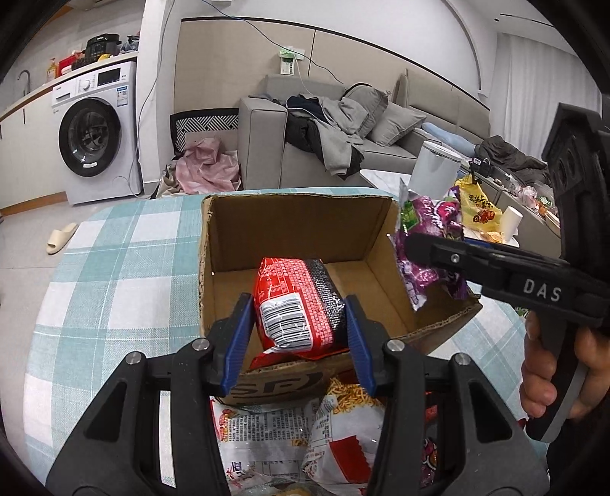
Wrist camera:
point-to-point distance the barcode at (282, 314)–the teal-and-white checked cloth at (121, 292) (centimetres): 25
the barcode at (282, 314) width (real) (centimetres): 2
